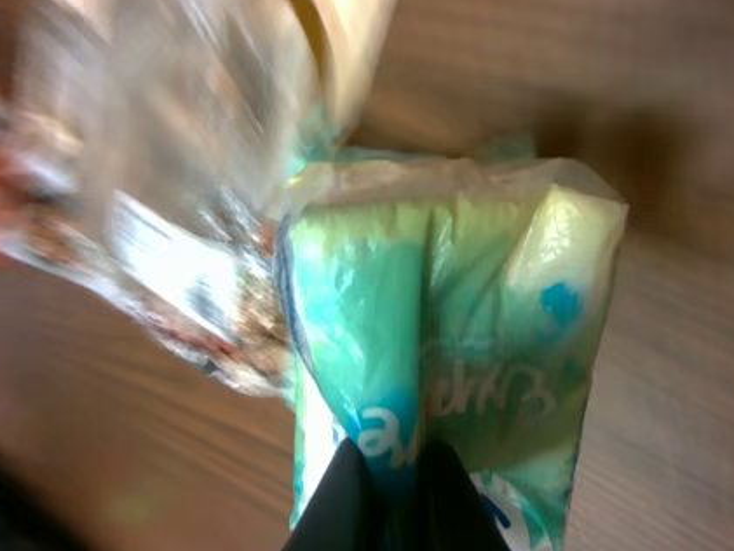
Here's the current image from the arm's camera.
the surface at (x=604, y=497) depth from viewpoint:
6.9 inches.
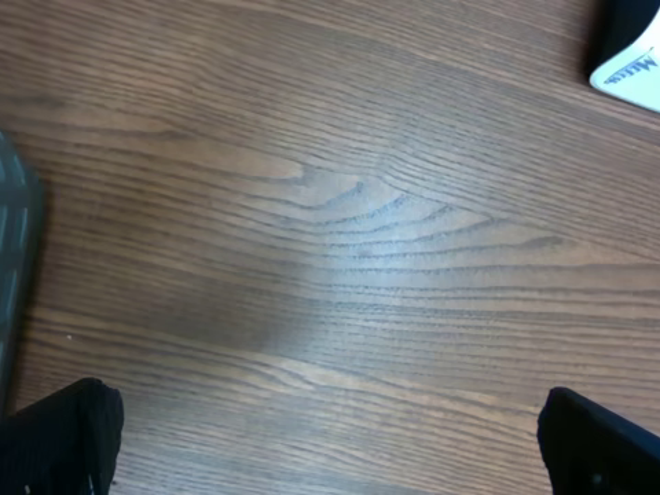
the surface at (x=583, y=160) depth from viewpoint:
12.2 inches.
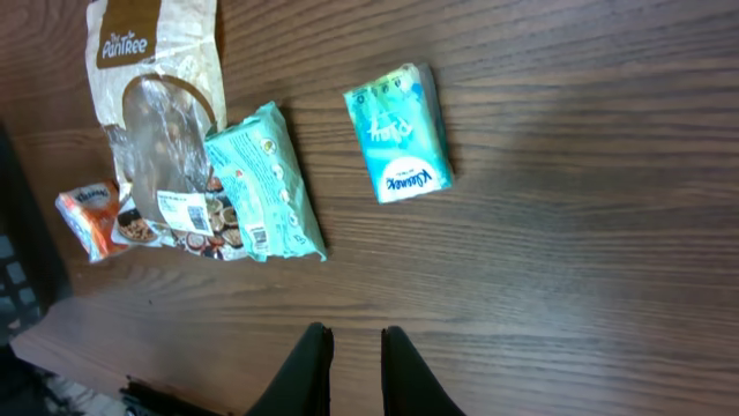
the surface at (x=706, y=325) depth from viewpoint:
8.1 inches.
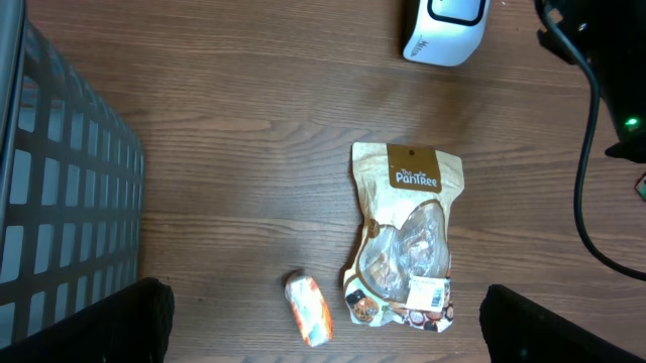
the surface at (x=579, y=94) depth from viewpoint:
19.3 inches.
